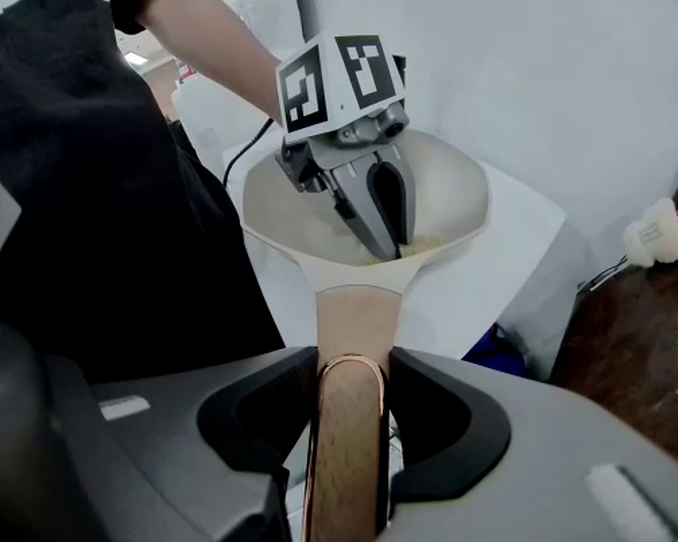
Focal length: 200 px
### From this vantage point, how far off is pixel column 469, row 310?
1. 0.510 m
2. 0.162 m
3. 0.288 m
2. 0.162 m

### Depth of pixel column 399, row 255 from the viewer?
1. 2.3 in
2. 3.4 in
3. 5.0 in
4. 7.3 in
4. 7.3 in

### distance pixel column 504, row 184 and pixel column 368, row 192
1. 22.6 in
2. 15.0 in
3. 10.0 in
3. 10.0 in

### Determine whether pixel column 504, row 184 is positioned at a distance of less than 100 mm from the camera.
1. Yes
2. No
2. No

